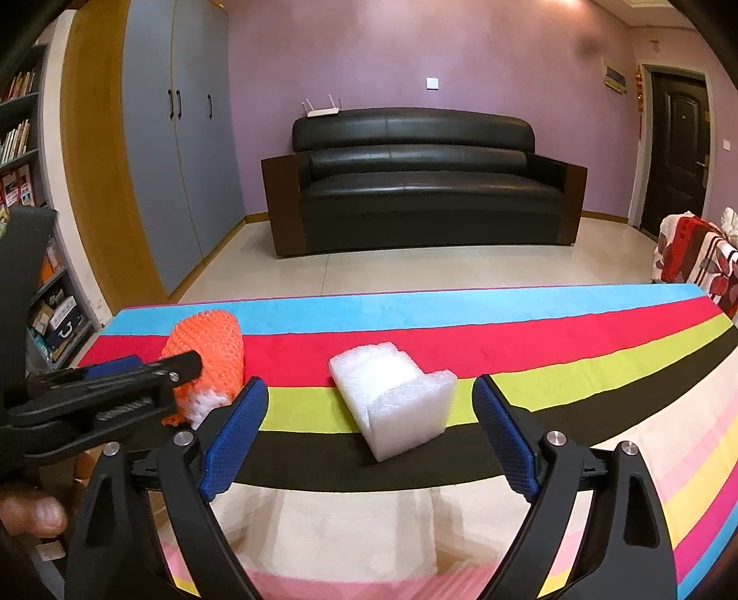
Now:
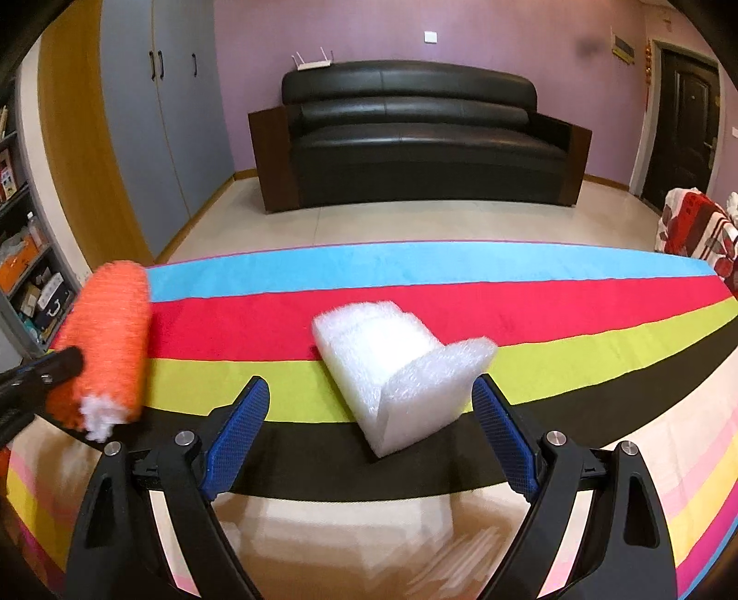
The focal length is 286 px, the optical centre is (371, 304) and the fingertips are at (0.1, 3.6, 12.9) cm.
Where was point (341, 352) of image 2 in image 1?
[350, 381]
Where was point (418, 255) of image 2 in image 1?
[418, 303]
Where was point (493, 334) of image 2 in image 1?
[475, 367]
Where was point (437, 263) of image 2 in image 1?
[433, 310]
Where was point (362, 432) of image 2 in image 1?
[365, 441]
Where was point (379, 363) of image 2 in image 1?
[379, 385]
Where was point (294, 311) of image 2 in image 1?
[314, 349]
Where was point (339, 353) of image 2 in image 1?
[349, 382]
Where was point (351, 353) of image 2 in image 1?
[357, 382]
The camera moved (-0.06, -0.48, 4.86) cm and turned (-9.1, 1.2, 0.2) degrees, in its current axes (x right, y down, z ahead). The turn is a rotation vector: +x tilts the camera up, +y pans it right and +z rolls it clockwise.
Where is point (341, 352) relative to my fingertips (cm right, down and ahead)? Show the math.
Match in image 1: (350, 381)
Lens distortion: too large to triangulate
Depth by eye ~ 14.1 cm
Right of the camera = (x - centre x) * depth / focal length = (341 - 371) * 14.1 / 286 = -1.5 cm
Down from the camera = (y - centre y) * depth / focal length = (352 - 304) * 14.1 / 286 = 2.4 cm
From the fingertips = (right, down, depth) - fingertips = (-1.5, 2.4, 14.1) - (0.1, 3.6, 12.9) = (-1.6, -1.2, 1.2) cm
Is that point where the fingertips would close? maybe
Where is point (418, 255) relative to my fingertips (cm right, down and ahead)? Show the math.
Match in image 1: (418, 303)
Lens distortion: small
With the camera's turn undone = (418, 303) rotated by (9.1, -1.2, -0.2) degrees = (412, 257)
Disparity in x = 412 - 418 = -6 px, too small to triangulate
Depth by eye ~ 25.0 cm
Right of the camera ~ 4.2 cm
Down from the camera ~ -4.5 cm
From the fingertips = (right, down, depth) - fingertips = (4.2, -4.5, 25.0) - (0.1, 3.6, 12.9) = (4.1, -8.1, 12.1) cm
Is that point where the fingertips would close? no
